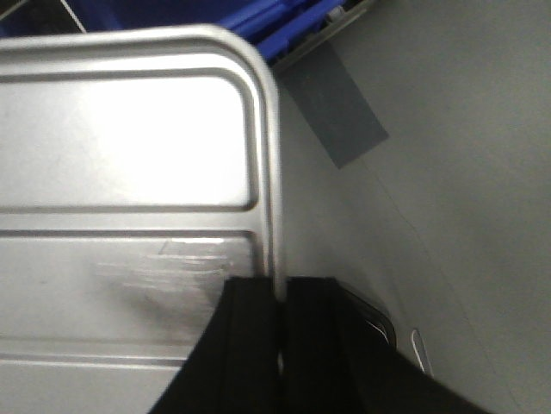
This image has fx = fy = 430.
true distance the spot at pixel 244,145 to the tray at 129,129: 3.2 cm.
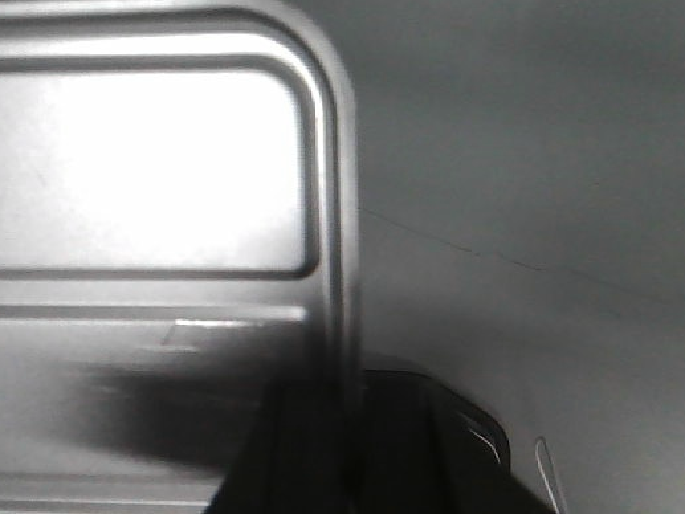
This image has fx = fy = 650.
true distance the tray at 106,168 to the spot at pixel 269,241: 2.9 cm.
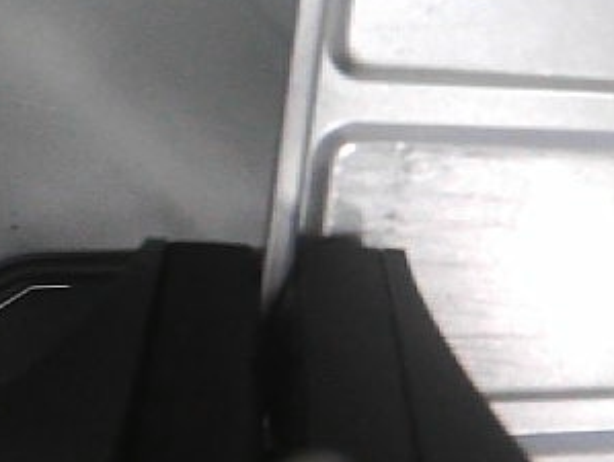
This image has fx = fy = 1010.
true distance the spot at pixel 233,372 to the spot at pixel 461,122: 5.7 cm.
